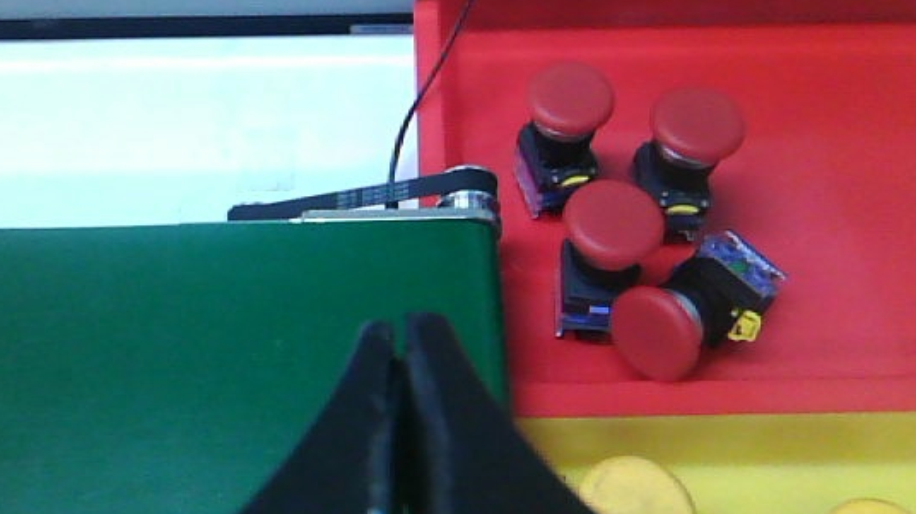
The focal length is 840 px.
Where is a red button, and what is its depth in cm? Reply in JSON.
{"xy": [614, 222], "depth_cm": 32.4}
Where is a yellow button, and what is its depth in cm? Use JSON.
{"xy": [633, 492], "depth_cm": 26.5}
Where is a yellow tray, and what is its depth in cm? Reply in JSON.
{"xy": [763, 475], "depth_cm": 34.0}
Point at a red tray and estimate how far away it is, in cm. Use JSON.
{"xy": [827, 52], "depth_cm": 47.7}
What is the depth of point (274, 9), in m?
0.493
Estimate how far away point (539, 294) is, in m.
0.391
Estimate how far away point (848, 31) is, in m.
0.483
